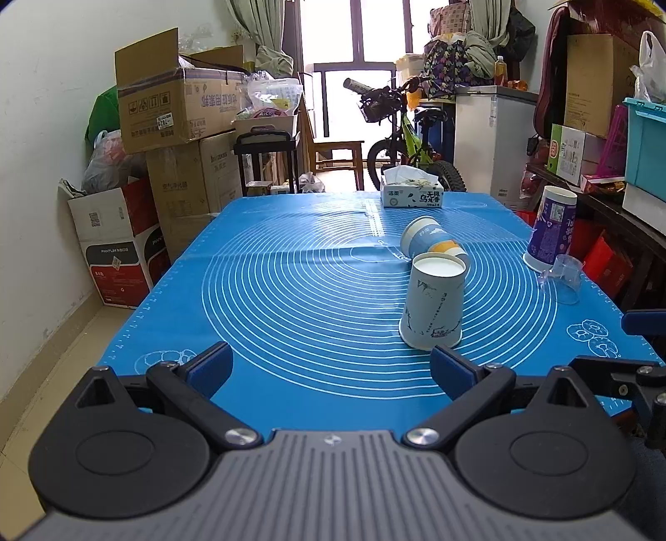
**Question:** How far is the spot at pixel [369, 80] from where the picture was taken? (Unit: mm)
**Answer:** 2755 mm.

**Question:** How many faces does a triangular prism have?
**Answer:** A triangular prism has five faces.

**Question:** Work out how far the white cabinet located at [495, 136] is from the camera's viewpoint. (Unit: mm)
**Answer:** 1285 mm.

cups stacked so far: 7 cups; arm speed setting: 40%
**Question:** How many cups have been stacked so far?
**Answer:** 7 cups

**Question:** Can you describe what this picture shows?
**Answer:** A black gripper faces a table with a blue mat, several cups and a tissue box, in a cluttered room with cardboard boxes and a bicycle near a bright window.

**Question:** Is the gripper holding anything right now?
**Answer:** No, its jaws are open and empty.

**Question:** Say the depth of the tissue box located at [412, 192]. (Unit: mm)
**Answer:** 637 mm.

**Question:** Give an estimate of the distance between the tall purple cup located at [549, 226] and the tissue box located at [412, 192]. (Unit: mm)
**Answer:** 321 mm.

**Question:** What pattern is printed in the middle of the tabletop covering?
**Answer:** White concentric circles

